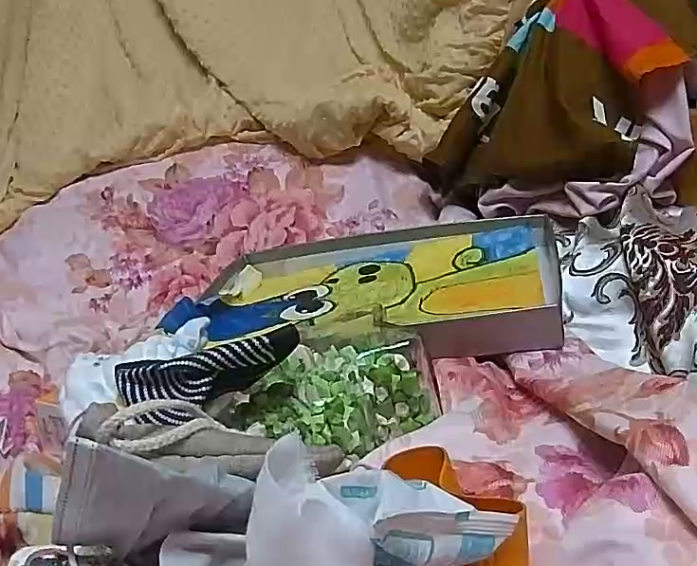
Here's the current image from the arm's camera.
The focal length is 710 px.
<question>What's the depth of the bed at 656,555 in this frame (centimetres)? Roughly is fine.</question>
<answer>28cm</answer>
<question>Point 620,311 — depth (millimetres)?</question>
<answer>541mm</answer>
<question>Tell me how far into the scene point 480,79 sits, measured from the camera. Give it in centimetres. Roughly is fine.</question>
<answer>91cm</answer>
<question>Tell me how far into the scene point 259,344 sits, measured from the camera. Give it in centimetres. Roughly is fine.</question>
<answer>43cm</answer>
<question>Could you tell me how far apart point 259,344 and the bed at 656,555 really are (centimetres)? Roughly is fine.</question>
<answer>26cm</answer>
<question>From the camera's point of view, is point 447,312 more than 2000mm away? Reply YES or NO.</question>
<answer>NO</answer>
